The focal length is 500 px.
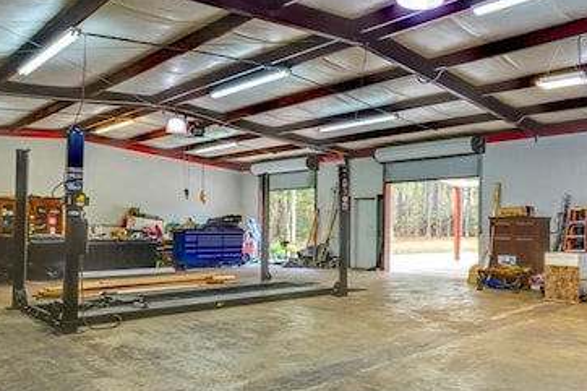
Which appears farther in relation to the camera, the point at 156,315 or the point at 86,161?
the point at 86,161

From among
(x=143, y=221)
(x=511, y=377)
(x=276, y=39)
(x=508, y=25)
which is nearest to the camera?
(x=511, y=377)

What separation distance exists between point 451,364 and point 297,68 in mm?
4789

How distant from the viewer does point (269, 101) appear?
9.33 meters

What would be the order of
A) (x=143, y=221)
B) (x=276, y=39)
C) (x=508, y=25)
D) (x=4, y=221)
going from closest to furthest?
(x=508, y=25)
(x=276, y=39)
(x=4, y=221)
(x=143, y=221)

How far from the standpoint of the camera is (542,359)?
13.4 feet

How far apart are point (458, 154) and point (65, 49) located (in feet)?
24.6

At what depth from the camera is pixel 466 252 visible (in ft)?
61.3

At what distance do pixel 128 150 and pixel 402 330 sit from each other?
10.9m

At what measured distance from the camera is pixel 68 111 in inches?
440

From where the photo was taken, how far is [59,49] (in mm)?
6385

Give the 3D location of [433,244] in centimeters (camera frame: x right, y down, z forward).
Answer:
(545, 189, 1863)

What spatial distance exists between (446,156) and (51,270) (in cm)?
847

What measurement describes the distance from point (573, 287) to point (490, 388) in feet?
15.8

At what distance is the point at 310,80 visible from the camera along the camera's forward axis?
25.7 ft

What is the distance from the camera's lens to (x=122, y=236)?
12.5m

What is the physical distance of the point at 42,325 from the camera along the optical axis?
602cm

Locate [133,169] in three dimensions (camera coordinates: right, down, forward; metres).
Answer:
(-4.23, -0.68, 14.48)

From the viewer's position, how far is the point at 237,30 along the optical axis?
5.97m

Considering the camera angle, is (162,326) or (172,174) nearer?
(162,326)

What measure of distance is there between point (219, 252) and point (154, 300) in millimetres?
6066

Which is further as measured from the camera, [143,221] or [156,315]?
[143,221]

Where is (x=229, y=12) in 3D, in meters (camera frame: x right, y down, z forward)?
(-0.61, -1.84, 5.25)
